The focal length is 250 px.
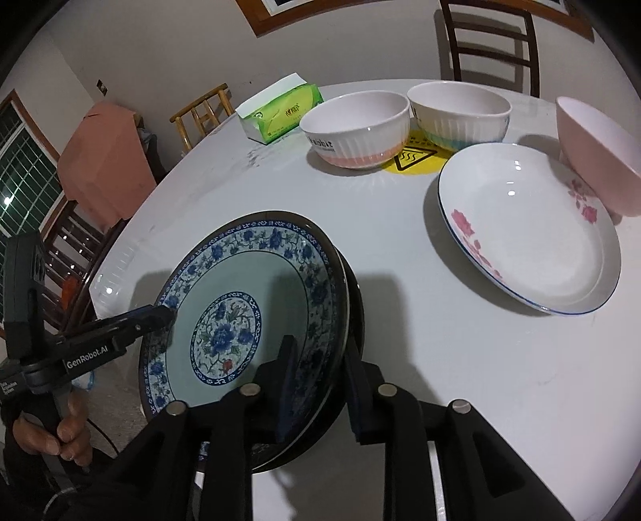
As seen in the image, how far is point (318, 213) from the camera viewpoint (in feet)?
0.751

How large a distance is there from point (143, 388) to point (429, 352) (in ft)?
0.733

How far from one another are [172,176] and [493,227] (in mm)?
648

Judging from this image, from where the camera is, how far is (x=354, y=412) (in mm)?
73

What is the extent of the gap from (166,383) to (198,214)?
24.4 cm

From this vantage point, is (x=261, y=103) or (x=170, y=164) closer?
(x=261, y=103)

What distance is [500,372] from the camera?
0.109m

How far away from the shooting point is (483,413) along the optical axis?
0.334 feet

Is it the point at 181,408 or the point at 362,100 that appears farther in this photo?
the point at 362,100

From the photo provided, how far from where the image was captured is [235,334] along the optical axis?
6.76 inches

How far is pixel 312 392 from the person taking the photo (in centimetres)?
10.2

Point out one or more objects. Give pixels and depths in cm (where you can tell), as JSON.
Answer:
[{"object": "pink bowl", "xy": [597, 156]}, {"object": "yellow warning sticker", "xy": [417, 160], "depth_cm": 22.4}, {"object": "teal band", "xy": [458, 143]}, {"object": "pink band", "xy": [357, 161]}, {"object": "green tissue pack", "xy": [280, 112], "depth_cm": 33.3}]

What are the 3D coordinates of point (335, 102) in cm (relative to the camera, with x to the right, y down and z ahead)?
(2.2, -20.8, 24.0)

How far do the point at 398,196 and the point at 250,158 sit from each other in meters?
0.265

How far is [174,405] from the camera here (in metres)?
0.064

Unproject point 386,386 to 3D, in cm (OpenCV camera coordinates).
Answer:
(2.4, 3.7, 7.6)

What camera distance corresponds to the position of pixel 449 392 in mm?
117

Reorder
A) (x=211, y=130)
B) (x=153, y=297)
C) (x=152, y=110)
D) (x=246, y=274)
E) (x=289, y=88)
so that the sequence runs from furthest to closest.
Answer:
(x=152, y=110) > (x=211, y=130) > (x=289, y=88) > (x=153, y=297) > (x=246, y=274)
